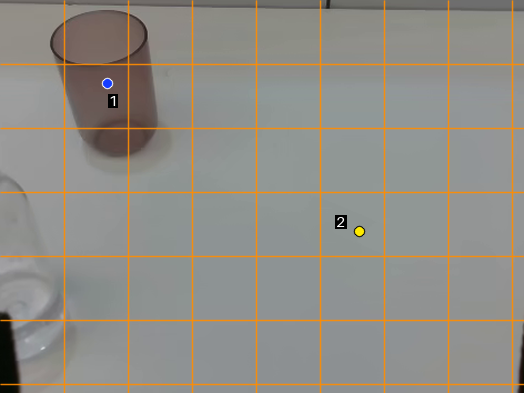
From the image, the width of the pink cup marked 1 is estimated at 0.065 meters.
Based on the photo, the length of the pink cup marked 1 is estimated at 0.113 meters.
